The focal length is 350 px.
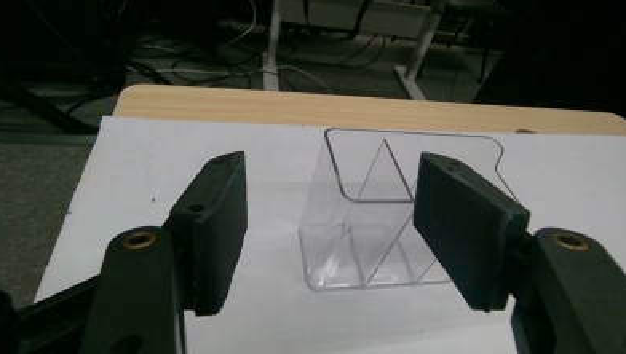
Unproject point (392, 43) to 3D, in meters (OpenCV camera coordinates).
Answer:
(0.503, -0.851, 2.209)

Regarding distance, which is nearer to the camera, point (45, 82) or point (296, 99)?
point (296, 99)

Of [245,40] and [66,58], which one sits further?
[245,40]

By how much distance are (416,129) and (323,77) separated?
1398 mm

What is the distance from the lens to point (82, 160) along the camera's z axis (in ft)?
3.70

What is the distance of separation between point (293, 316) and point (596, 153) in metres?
0.47

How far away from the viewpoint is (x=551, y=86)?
1225 mm

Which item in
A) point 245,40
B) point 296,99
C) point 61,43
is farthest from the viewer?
point 245,40

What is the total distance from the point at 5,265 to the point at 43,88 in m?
0.75

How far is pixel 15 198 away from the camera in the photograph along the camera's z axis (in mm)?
984

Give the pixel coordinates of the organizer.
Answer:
(385, 224)

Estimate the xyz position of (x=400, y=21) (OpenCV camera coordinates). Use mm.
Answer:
(410, -736, 1634)

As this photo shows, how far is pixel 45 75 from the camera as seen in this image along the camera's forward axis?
1.24 meters

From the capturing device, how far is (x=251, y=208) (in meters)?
0.29

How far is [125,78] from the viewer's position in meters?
1.45

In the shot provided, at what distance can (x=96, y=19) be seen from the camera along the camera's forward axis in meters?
1.19

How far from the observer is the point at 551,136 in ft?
1.54

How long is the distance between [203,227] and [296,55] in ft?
6.34
